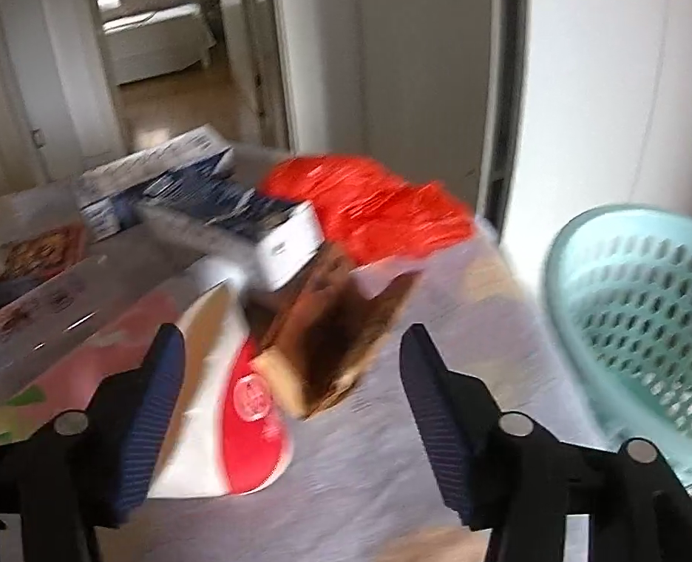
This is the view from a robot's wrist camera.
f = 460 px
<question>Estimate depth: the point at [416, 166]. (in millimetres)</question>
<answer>901 millimetres</answer>
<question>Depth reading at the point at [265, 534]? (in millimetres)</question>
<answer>177 millimetres</answer>
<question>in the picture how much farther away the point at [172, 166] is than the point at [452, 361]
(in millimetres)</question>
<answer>96 millimetres</answer>
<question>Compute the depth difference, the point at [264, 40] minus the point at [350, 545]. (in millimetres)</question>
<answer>881 millimetres</answer>
